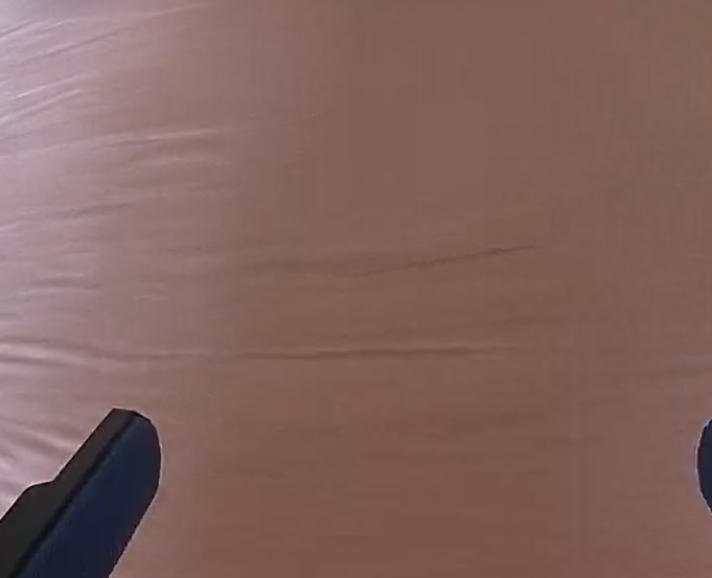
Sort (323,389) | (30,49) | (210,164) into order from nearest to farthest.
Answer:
1. (323,389)
2. (210,164)
3. (30,49)

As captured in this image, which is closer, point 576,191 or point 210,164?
point 576,191

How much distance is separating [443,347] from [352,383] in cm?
5.1

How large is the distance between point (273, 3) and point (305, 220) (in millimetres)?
281

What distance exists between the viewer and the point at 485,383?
32.1 cm

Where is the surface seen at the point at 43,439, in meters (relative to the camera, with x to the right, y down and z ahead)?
(-0.198, 0.097, 0.372)

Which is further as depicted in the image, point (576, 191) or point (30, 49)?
point (30, 49)

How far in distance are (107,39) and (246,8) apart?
169 millimetres

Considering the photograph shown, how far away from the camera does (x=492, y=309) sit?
342 millimetres

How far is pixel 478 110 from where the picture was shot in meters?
0.426

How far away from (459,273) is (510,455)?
0.109 meters

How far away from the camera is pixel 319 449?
1.066ft

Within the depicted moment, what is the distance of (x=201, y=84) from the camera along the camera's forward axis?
53.0cm

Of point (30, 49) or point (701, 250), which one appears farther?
point (30, 49)

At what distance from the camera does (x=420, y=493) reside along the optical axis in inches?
11.78

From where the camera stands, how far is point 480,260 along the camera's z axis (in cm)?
36.1

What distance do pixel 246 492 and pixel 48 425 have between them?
0.492 ft

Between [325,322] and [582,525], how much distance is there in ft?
0.577

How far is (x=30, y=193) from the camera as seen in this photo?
0.514m

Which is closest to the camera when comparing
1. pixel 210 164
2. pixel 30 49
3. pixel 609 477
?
pixel 609 477

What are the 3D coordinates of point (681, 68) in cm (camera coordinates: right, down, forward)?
(22.8, -15.4, 40.0)

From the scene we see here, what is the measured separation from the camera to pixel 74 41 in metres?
0.653

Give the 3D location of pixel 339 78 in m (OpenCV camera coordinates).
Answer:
(-0.015, -0.160, 0.482)
